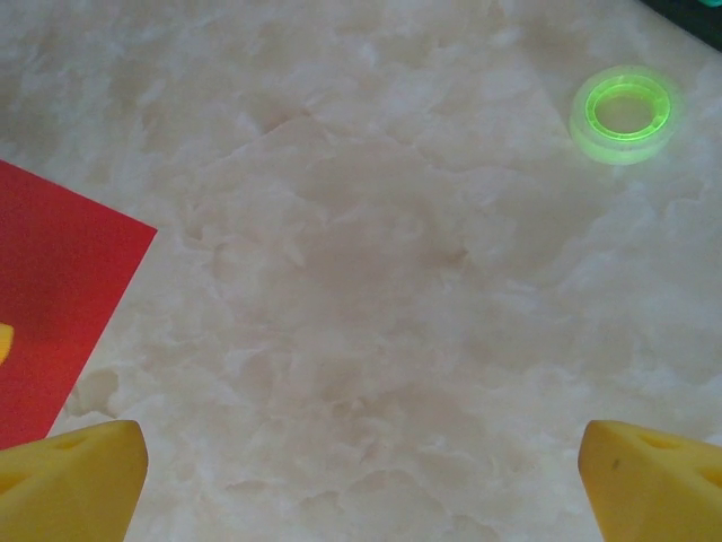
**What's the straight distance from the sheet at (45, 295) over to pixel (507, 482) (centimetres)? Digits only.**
29.6

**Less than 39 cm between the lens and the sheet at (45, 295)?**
Yes.

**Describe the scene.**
A pale, marbled beige surface fills most of the view, with a green-tinted ring like a roll of tape at the upper right and a flat red sheet with a small yellow item on it at the left. Part of a dark object shows in the top right corner. Two yellow gripper fingers reach in from the bottom corners.

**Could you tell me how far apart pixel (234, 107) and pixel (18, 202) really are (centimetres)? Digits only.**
18.0

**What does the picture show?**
A gripper's two yellow fingers are open over a marbled surface with a green-tinted tape-like ring and a red sheet on it.

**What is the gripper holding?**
Nothing, it's empty.

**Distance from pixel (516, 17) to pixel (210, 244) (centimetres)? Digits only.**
21.7

